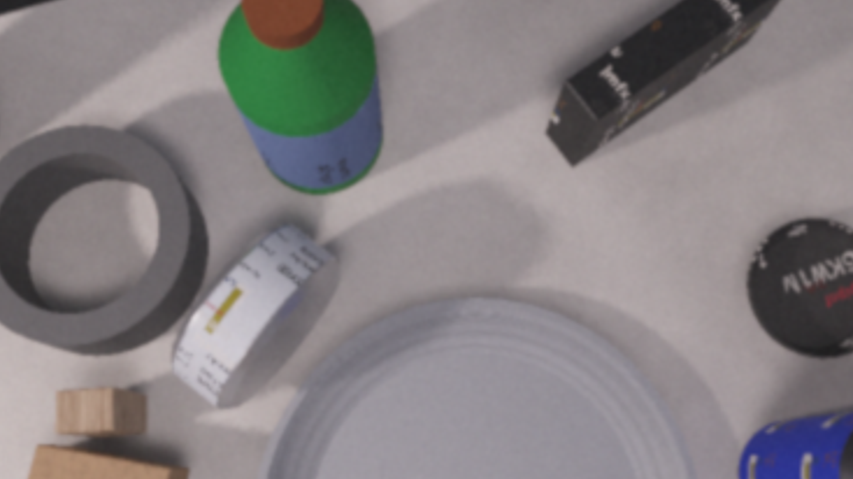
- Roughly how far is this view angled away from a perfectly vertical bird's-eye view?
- 12 deg
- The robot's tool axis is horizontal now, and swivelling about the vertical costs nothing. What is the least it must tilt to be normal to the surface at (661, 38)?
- 90 deg
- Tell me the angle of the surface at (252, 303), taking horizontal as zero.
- 3 deg
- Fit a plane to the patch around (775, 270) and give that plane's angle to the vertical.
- 90 deg
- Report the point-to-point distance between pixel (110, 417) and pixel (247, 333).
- 7 centimeters
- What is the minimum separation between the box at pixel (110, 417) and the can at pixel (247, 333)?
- 2 centimeters
